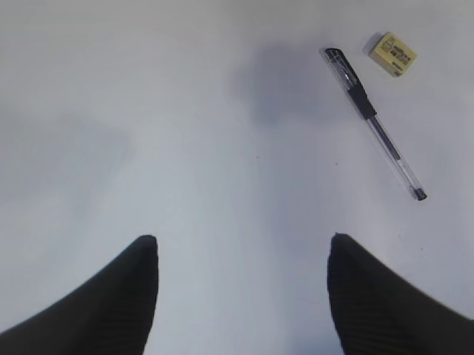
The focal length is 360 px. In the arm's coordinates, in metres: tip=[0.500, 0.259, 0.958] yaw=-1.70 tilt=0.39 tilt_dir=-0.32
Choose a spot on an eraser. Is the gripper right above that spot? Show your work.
Eraser: at (392, 54)
Spot straight below the gripper: (222, 207)
Gap right in the image ≈ 0.140 m
Gap up in the image ≈ 0.129 m
Image right, in the arm's axes = (cos(yaw), sin(yaw)) = (cos(-1.70), sin(-1.70)) = (-0.129, -0.992)
Image up, in the arm's axes = (-sin(yaw), cos(yaw)) = (0.992, -0.129)
Move = gap right × image right + gap up × image up = 0.140 × (-0.129, -0.992) + 0.129 × (0.992, -0.129) = (0.110, -0.156) m
New position = tip + move = (0.500, 0.259) + (0.110, -0.156) = (0.610, 0.103) m
Distance to move = √(0.110² + (-0.156)²) = 0.191 m
Lined up (within 0.02 m)? 0.191 ≥ 0.02, so no
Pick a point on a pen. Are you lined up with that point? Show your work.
Pen: at (374, 122)
Spot straight below the gripper: (222, 207)
Gap right in the image ≈ 0.129 m
Gap up in the image ≈ 0.073 m
Image right, in the arm's axes = (cos(yaw), sin(yaw)) = (cos(-1.70), sin(-1.70)) = (-0.129, -0.992)
Image up, in the arm's axes = (-sin(yaw), cos(yaw)) = (0.992, -0.129)
Move = gap right × image right + gap up × image up = 0.129 × (-0.129, -0.992) + 0.073 × (0.992, -0.129) = (0.056, -0.137) m
New position = tip + move = (0.500, 0.259) + (0.056, -0.137) = (0.556, 0.122) m
Distance to move = √(0.056² + (-0.137)²) = 0.148 m
Lined up (within 0.02 m)? 0.148 ≥ 0.02, so no
